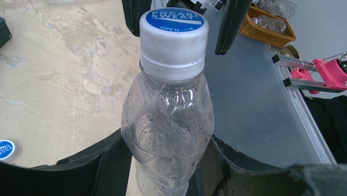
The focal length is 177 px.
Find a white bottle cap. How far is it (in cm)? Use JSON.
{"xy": [173, 34], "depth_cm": 6.5}
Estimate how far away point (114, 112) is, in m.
0.357
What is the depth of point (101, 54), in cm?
40.4
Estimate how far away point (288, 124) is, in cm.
57.8
